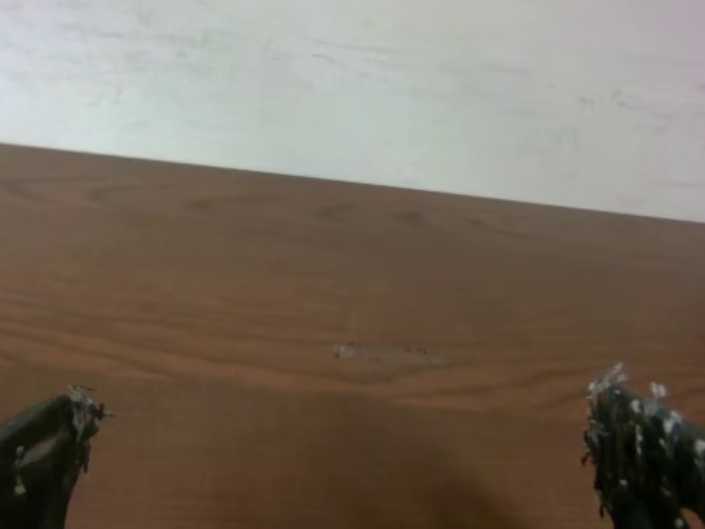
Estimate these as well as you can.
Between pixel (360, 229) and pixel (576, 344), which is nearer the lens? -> The closer one is pixel (576, 344).
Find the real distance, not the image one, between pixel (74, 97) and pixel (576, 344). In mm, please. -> Looks like 580mm.
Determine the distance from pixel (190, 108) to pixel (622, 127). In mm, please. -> Roughly 502mm.
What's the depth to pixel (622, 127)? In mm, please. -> Estimated at 593mm.
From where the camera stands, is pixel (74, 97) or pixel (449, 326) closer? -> Pixel (449, 326) is nearer the lens.
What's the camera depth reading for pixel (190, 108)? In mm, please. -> Estimated at 567mm.
